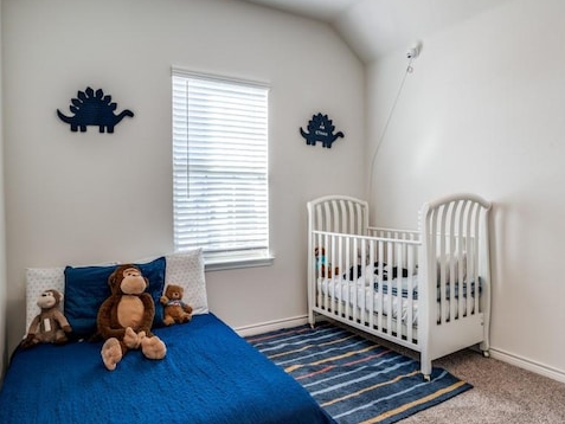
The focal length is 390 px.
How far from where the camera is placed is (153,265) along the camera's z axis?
2442mm

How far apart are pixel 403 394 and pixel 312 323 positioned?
122cm

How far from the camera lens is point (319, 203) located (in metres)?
3.23

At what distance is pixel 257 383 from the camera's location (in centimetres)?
162

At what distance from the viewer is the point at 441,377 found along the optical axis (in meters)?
2.25

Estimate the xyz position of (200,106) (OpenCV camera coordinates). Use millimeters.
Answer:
(-588, -770, 2876)

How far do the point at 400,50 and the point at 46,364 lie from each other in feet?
10.5

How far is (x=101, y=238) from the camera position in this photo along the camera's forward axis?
2.57 meters

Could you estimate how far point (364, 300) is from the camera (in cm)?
265

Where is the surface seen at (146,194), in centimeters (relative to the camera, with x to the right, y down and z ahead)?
(-91, -12, 270)

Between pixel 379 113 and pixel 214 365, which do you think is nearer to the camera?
pixel 214 365

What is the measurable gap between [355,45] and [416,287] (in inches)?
88.4

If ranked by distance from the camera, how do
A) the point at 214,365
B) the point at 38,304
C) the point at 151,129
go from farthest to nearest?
the point at 151,129
the point at 38,304
the point at 214,365

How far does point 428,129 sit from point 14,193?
9.26 ft

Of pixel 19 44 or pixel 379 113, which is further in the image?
pixel 379 113

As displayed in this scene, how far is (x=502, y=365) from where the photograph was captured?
241cm

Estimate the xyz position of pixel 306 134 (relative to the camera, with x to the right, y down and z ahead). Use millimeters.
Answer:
(204, -652, 3281)

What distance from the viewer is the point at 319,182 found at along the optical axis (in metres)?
3.37

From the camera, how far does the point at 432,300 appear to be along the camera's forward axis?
2.23 meters

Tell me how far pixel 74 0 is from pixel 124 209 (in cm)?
132

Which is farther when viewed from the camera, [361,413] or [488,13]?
[488,13]

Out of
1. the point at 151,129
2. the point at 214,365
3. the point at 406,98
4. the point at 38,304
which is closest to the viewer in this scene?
the point at 214,365

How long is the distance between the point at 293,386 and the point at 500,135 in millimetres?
2045
